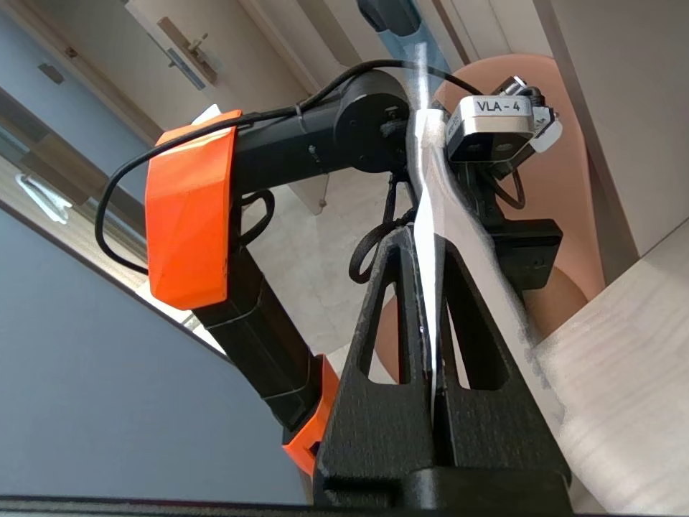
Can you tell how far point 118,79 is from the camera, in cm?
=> 225.8 cm
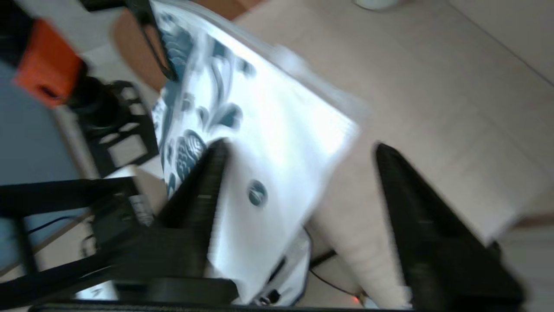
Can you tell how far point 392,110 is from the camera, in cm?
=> 38.0 cm
